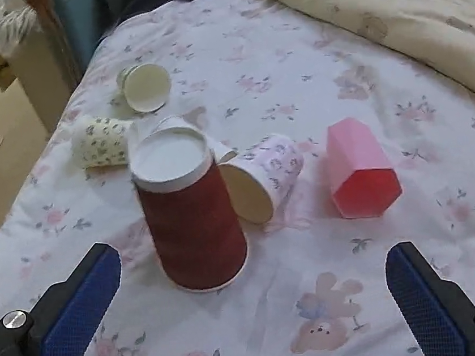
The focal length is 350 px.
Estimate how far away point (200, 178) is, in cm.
22.9
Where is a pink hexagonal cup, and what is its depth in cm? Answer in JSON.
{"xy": [360, 177], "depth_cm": 29.1}
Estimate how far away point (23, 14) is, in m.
0.746
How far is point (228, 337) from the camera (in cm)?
24.7
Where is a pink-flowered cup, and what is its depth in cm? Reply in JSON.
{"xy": [263, 181], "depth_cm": 29.7}
